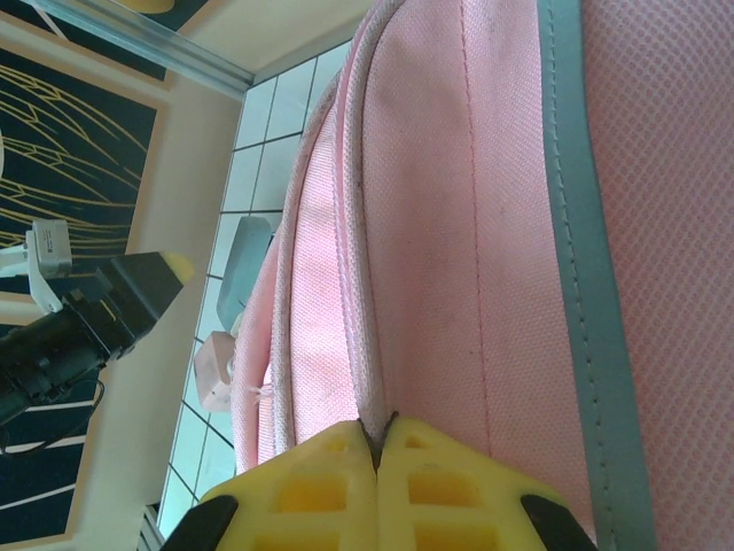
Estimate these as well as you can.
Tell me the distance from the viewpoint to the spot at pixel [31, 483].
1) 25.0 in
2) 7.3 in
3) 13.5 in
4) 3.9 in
1) 25.0 in
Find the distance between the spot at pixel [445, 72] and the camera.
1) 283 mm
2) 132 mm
2) 132 mm
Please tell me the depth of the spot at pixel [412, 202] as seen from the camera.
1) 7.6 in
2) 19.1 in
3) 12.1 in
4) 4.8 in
4) 4.8 in
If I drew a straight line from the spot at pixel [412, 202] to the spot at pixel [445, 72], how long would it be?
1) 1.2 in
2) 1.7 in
2) 1.7 in
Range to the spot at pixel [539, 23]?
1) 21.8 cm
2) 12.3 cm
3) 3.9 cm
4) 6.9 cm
2) 12.3 cm
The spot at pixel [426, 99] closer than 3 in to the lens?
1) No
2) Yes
1) No
